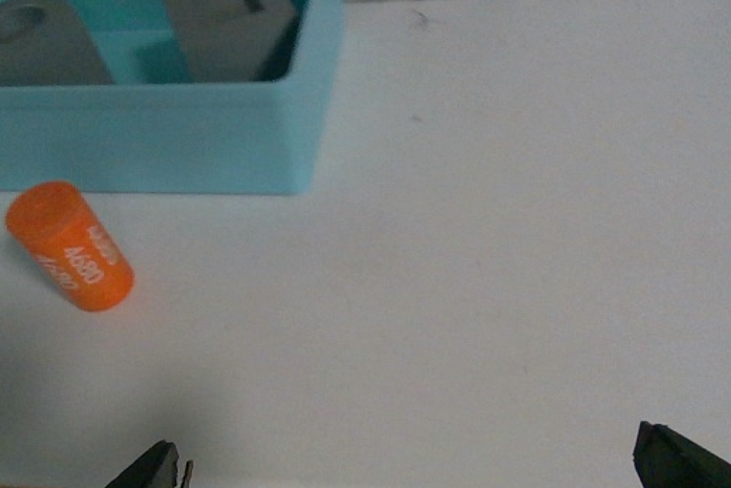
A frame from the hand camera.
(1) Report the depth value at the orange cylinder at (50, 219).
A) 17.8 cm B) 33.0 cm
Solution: B) 33.0 cm
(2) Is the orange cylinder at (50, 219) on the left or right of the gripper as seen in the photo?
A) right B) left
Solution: B) left
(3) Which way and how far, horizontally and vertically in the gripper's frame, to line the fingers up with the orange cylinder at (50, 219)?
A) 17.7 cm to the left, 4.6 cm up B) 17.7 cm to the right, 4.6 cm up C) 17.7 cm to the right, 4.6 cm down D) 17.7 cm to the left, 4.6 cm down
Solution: D) 17.7 cm to the left, 4.6 cm down
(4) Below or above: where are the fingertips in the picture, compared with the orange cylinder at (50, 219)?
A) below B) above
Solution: A) below
